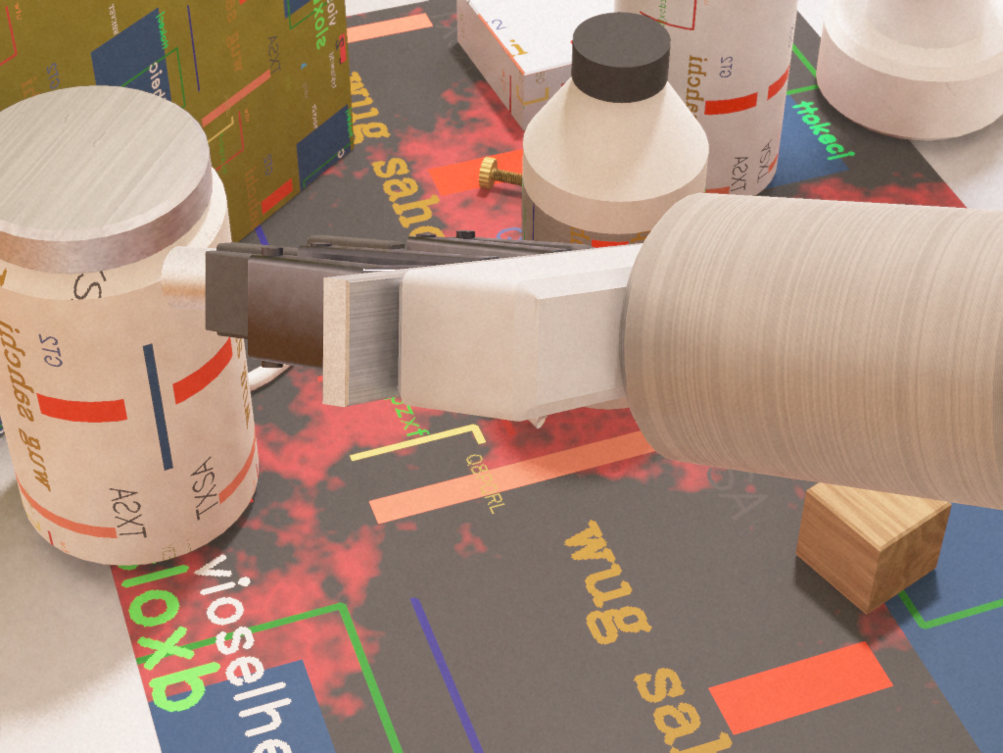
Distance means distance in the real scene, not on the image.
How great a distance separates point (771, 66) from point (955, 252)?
14.78 inches

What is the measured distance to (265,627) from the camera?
575mm

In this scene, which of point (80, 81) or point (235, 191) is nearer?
point (80, 81)

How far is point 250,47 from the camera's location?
2.177 feet

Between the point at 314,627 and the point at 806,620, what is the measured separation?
150 mm

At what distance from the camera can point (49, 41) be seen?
0.576 m

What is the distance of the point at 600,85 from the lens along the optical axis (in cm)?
57.1

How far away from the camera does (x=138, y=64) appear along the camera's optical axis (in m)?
0.616

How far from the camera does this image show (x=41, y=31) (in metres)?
0.571

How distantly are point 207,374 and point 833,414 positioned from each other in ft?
0.881

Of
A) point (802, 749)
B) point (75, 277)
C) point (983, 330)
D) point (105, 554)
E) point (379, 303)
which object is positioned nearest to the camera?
point (983, 330)

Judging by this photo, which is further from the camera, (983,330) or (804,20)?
(804,20)

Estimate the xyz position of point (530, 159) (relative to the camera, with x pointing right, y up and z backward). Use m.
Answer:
(0.009, 0.068, -0.595)

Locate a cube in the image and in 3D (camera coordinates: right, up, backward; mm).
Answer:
(870, 540), at (109, -49, -560)

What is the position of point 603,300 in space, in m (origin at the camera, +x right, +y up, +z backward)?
(0.018, 0.014, -0.341)

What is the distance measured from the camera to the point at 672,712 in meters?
0.553

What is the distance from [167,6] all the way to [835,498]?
0.266 meters

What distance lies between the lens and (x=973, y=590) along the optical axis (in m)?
0.586
